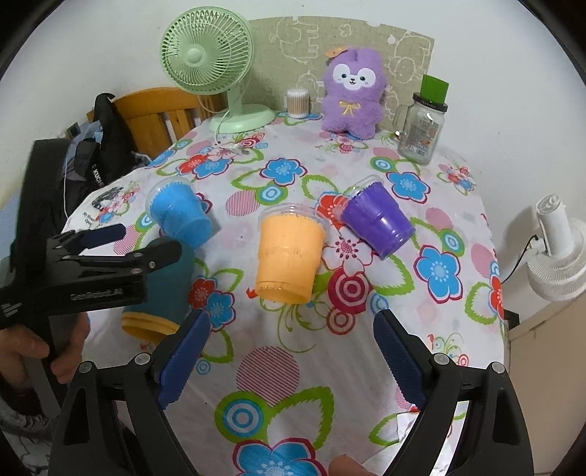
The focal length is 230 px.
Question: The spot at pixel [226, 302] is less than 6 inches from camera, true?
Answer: Nope.

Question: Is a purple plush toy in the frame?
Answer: Yep.

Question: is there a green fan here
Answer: Yep.

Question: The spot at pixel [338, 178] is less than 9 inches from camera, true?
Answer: Nope.

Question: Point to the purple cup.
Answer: [379, 219]

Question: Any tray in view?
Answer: Nope.

